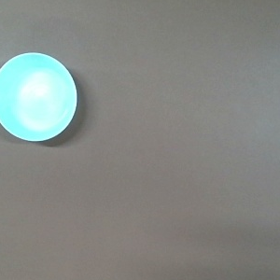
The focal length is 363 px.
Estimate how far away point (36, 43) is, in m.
0.53
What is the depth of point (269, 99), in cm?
53.4
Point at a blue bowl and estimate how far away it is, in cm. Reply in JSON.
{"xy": [33, 98], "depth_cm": 53.8}
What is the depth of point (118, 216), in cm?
57.0
